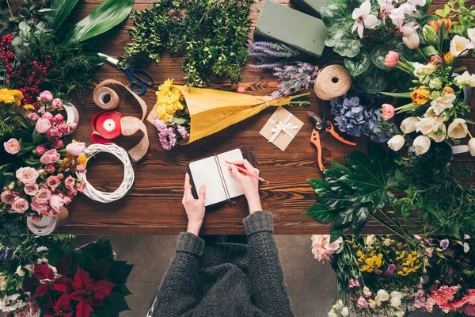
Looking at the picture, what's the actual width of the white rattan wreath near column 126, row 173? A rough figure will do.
0.2 metres
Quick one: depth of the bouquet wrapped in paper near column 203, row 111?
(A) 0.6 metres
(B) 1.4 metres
(B) 1.4 metres
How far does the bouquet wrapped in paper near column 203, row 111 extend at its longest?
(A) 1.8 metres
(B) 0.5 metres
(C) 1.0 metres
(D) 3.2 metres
(B) 0.5 metres
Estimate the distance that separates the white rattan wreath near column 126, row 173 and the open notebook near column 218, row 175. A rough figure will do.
0.3 metres
